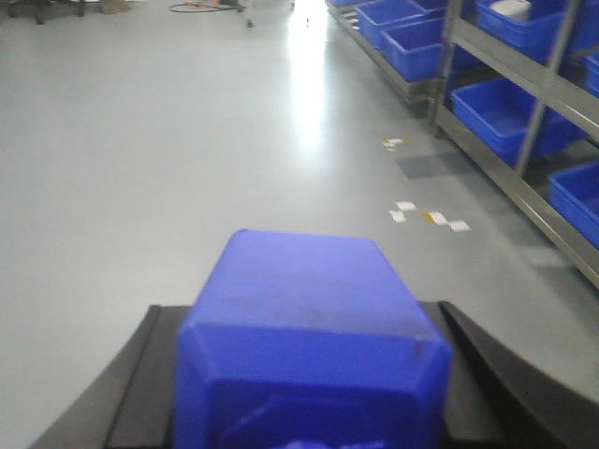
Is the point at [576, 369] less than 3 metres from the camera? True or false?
True.

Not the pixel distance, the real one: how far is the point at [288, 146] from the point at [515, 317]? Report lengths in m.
1.26 metres.

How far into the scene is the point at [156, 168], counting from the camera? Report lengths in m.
2.07 metres.

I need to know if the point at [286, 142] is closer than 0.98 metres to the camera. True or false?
False.

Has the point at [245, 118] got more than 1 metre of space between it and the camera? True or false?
True.

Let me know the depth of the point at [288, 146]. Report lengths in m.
2.24 metres.

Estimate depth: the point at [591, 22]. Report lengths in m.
1.42 metres.

